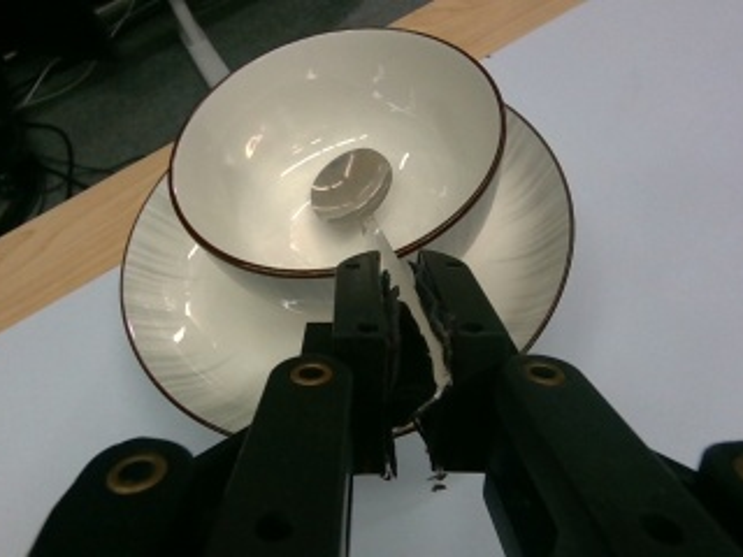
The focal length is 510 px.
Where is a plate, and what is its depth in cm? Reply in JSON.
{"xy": [214, 321], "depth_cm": 21.1}
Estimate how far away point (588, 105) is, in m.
0.247
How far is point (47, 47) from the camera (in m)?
1.463
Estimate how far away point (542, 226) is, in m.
0.188
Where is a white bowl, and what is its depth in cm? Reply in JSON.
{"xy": [381, 89], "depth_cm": 20.1}
